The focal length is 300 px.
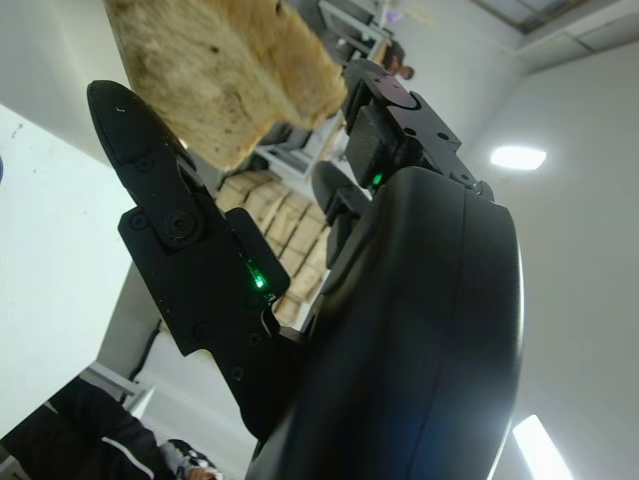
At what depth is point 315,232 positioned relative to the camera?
3561 millimetres

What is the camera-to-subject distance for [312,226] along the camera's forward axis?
11.649 feet

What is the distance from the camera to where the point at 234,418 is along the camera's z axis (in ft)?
13.726

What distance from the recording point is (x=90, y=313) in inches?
22.00

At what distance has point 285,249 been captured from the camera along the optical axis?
3.629m

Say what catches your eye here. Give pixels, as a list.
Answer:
- bread (225,74)

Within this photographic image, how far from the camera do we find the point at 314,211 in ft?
11.893

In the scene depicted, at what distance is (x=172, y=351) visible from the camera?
163.05 inches
